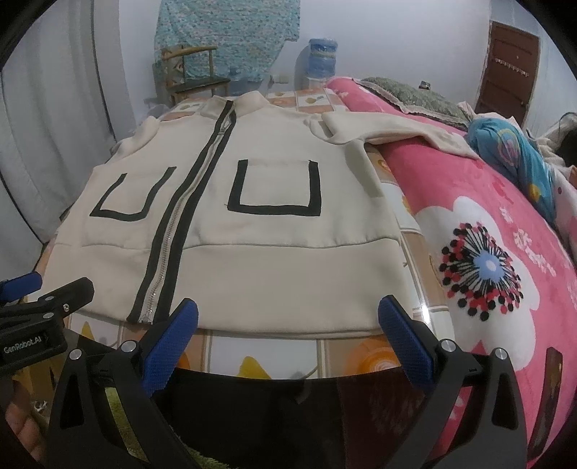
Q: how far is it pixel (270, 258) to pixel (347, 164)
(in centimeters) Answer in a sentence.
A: From pixel (270, 258) to pixel (347, 164) it is 20.0 cm.
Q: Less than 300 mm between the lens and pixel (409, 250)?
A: yep
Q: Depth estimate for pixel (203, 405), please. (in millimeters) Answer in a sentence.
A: From the viewpoint of this photo, pixel (203, 405) is 131 mm away.
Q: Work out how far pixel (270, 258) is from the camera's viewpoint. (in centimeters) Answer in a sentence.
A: The camera sees pixel (270, 258) at a depth of 21.5 cm.
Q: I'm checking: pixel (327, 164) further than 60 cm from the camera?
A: nope
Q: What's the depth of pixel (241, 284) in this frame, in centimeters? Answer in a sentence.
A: The camera sees pixel (241, 284) at a depth of 19.6 cm.
